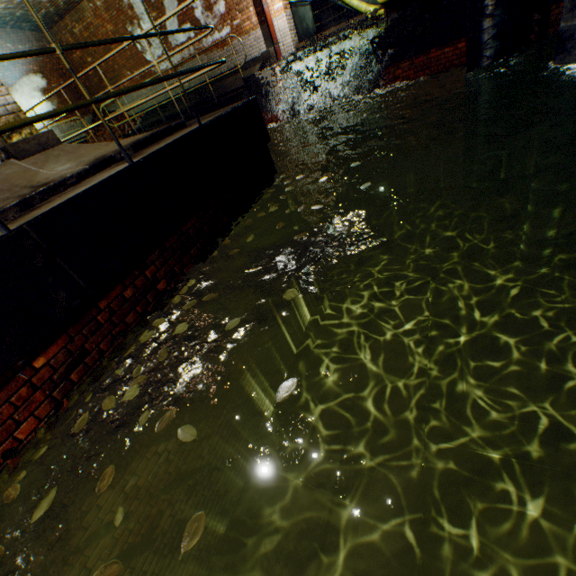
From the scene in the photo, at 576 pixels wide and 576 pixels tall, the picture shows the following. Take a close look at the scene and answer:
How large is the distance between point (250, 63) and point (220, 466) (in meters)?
12.4

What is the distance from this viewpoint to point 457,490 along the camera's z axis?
13.8 ft

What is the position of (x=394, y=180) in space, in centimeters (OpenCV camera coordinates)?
(345, -347, 930)

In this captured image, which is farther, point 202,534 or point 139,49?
point 139,49

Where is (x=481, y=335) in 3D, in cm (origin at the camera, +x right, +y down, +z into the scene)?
(404, 99, 603)

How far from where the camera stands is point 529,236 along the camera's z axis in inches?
247

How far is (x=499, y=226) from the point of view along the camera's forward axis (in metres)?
7.80

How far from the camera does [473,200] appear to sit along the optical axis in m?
8.46

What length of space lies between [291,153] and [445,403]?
28.3ft

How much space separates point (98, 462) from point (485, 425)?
5.39 meters

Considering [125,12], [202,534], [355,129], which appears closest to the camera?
[202,534]

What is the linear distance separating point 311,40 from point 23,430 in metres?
12.3

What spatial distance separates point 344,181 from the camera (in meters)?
10.1

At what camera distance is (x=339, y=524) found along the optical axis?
13.6ft

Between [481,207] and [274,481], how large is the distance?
874 centimetres

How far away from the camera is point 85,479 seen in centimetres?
245

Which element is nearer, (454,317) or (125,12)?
(454,317)

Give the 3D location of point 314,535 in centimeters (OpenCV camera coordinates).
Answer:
(37, 346, 404)

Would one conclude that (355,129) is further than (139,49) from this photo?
No

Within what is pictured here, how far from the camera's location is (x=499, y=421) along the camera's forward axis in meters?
4.70

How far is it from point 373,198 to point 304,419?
772cm

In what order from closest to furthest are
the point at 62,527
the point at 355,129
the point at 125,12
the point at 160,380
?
the point at 62,527 < the point at 160,380 < the point at 355,129 < the point at 125,12

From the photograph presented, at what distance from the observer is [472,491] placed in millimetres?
4164
